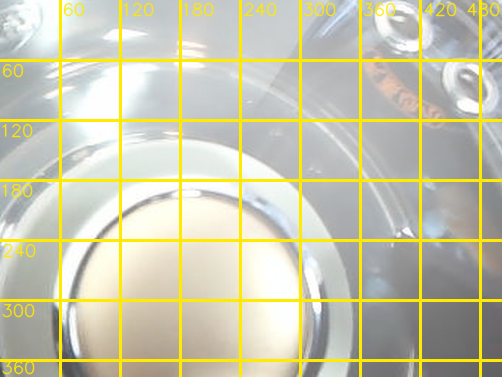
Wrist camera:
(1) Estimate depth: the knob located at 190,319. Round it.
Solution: It's about 11 cm away.
